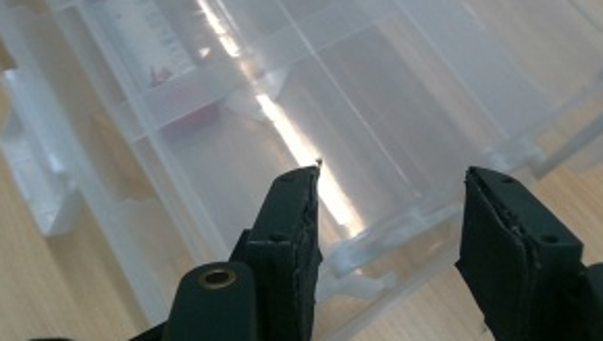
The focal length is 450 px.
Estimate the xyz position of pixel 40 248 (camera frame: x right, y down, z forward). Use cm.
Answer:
(-15.8, 4.8, 29.3)

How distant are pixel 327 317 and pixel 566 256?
228mm

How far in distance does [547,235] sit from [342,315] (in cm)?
22.6

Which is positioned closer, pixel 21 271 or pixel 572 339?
pixel 572 339

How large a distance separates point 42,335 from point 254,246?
0.838ft

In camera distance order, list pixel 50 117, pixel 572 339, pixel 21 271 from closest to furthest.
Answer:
pixel 572 339 → pixel 50 117 → pixel 21 271

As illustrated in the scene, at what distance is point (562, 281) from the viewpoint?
6.9 cm

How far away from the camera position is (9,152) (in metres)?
0.262

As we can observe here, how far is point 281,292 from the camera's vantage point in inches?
3.07

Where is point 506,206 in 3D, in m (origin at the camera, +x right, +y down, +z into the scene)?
(0.039, 0.007, 0.082)

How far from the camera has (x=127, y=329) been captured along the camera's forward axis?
0.907 feet

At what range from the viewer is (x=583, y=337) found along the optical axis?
0.066 m

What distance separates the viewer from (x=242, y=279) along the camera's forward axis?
0.238ft

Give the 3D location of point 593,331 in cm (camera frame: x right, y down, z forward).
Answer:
(4.2, 2.3, 6.0)

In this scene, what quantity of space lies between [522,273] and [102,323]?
266mm

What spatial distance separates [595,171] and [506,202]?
305 mm

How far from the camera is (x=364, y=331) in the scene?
278 mm

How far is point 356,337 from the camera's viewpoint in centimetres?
27.6

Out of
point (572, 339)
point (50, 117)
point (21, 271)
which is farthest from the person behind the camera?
point (21, 271)

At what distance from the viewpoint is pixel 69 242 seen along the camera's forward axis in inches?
11.63

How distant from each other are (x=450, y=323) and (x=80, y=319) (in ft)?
0.737
